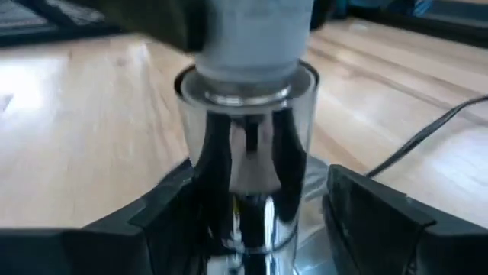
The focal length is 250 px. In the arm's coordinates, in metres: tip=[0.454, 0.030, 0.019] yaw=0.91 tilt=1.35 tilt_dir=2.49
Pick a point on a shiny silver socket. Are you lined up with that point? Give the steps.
Shiny silver socket: pixel (248, 121)
Where the gripper would land if it went straight down: (268, 222)
Gap right in the picture ≈ -0.006 m
Gap up in the picture ≈ -0.028 m (measured parallel to the ground, though from here the point appears above the landing spot)
Picture right, in the arm's axes = (cos(yaw), sin(yaw)) = (cos(0.91), sin(0.91)) = (0.614, 0.790)
Picture up, in the arm's axes = (-sin(yaw), cos(yaw)) = (-0.790, 0.614)
Move = gap right × picture right + gap up × picture up = -0.006 × (0.614, 0.790) + (-0.028) × (-0.790, 0.614) = (0.018, -0.022) m
New position = tip + move = (0.454, 0.030) + (0.018, -0.022) = (0.472, 0.008) m
Distance to move = √(0.018² + (-0.022)²) = 0.028 m
Lined up (within 0.02 m)? 0.028 ≥ 0.02, so no
